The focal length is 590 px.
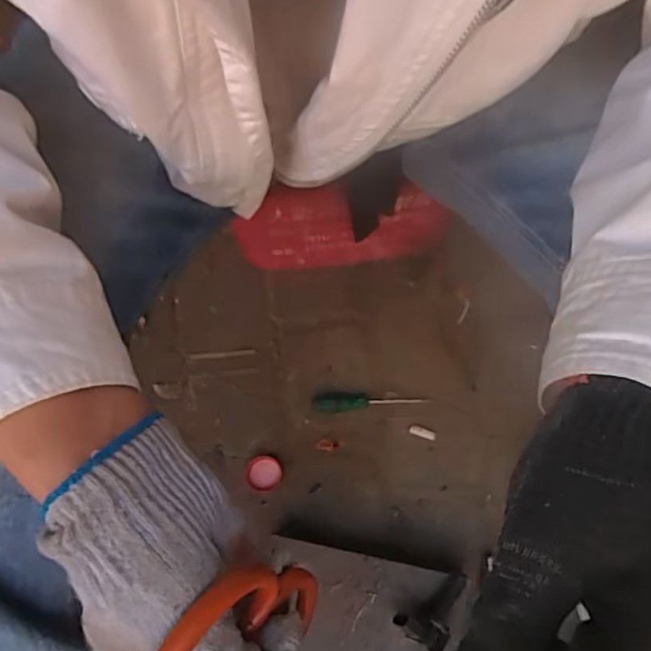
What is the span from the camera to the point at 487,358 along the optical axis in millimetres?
738

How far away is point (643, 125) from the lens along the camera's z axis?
0.278 metres

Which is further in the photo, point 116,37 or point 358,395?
point 358,395

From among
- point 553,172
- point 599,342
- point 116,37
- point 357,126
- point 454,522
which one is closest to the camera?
point 599,342

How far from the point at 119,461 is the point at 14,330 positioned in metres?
0.068

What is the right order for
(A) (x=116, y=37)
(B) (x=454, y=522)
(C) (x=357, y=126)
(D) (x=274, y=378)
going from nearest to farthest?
(A) (x=116, y=37) < (C) (x=357, y=126) < (B) (x=454, y=522) < (D) (x=274, y=378)

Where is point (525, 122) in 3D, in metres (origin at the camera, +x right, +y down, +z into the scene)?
(0.130, -0.127, 0.391)

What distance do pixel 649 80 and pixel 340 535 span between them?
1.765ft

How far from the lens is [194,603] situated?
0.689 feet

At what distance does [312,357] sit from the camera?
762 mm

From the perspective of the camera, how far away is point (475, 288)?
771mm

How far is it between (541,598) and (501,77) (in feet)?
0.776

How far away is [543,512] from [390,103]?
0.182 meters

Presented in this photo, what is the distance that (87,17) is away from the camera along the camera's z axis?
0.230m

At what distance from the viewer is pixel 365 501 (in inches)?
27.03

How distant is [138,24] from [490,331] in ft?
1.938

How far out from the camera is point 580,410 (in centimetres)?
20.1

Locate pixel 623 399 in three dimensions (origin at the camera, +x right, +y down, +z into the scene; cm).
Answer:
(10.5, 2.6, 19.9)

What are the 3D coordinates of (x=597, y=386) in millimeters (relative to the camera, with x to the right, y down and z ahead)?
(99, 23, 206)

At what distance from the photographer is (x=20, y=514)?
0.361 metres

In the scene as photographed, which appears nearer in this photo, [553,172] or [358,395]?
[553,172]

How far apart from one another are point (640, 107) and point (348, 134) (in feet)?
0.465

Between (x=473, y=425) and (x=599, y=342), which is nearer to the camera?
(x=599, y=342)
